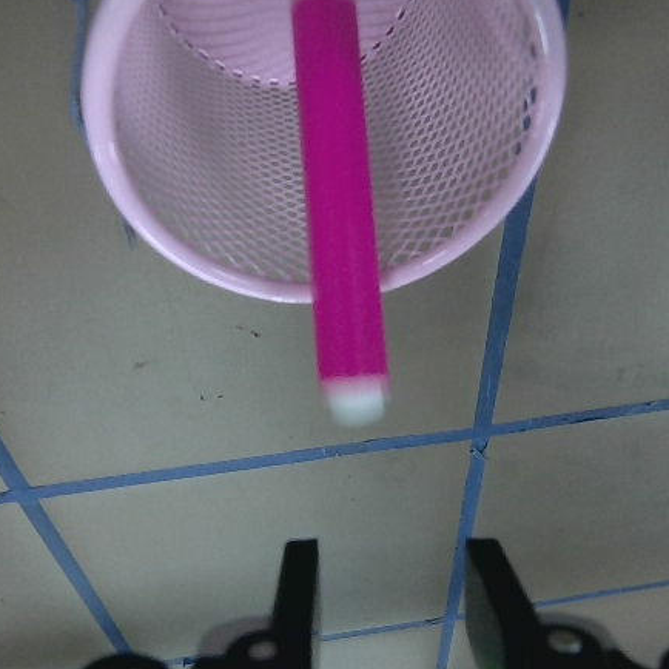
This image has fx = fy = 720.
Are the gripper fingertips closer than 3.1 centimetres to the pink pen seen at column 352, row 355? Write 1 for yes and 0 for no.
0
